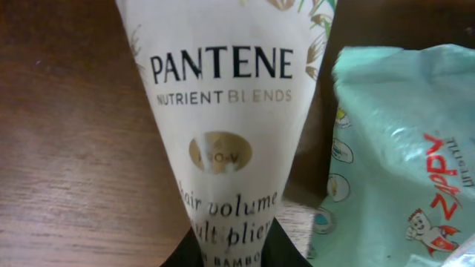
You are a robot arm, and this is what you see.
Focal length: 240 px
the teal wipes packet left/right of gripper - right
wrist cam up-down from the tool axis to the white Pantene tube - 64 millimeters up
TCP approach offset of the teal wipes packet - 6 millimeters
up/down move to align with the teal wipes packet (tool frame) - 6 millimeters down
